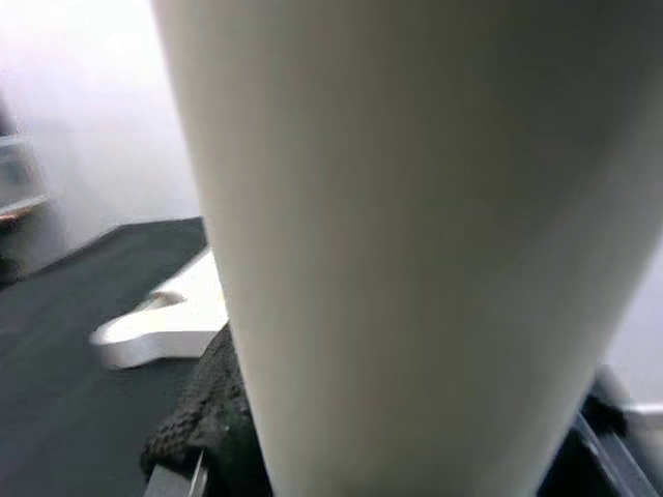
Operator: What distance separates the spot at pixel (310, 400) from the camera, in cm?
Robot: ~6.2 centimeters
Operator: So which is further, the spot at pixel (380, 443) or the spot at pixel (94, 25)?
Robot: The spot at pixel (94, 25)
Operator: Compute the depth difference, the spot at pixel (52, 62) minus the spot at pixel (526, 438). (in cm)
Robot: ~76.9 centimeters
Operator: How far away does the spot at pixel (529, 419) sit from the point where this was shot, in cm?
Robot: ~6.0 centimeters
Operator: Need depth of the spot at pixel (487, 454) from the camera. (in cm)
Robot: ~6.3 centimeters
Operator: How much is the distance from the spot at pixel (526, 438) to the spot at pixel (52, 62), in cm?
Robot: ~104.5 centimeters
